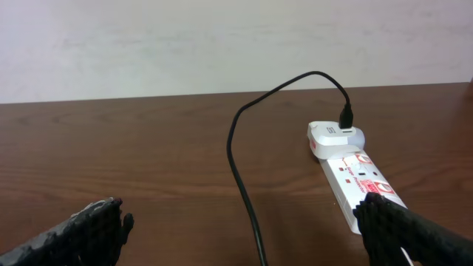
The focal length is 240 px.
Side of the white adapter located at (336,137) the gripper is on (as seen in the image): left
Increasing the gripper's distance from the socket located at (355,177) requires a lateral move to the left.
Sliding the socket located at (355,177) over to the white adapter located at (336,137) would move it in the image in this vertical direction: up.
